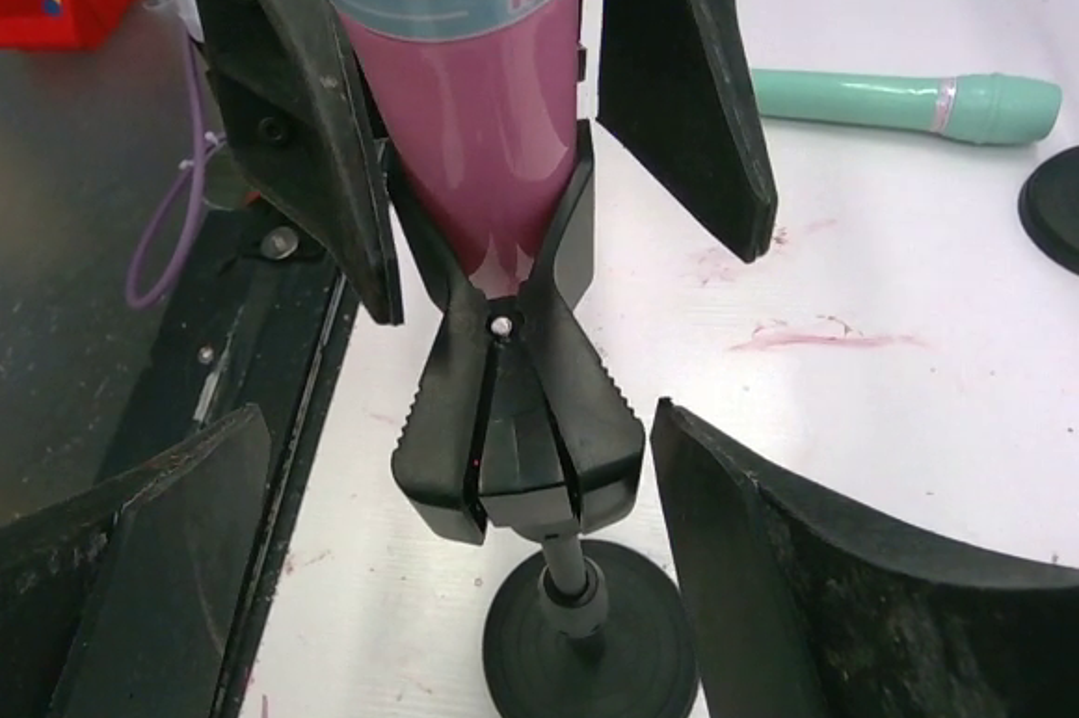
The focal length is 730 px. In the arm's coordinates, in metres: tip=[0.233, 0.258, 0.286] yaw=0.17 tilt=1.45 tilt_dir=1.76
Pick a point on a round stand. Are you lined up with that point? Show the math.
Round stand: at (598, 702)
Spot straight below the gripper: (458, 426)
Gap right in the image ≈ 0.021 m
Gap up in the image ≈ -0.025 m
Image right, in the arm's axes = (cos(yaw), sin(yaw)) = (cos(0.17), sin(0.17)) = (0.986, 0.169)
Image up, in the arm's axes = (-sin(yaw), cos(yaw)) = (-0.169, 0.986)
Move = gap right × image right + gap up × image up = 0.021 × (0.986, 0.169) + (-0.025) × (-0.169, 0.986) = (0.025, -0.021) m
Goal = tip + move = (0.233, 0.258) + (0.025, -0.021) = (0.258, 0.237) m
Distance to move = √(0.025² + (-0.021)²) = 0.033 m
Lined up (within 0.02 m)? 0.033 ≥ 0.02, so no
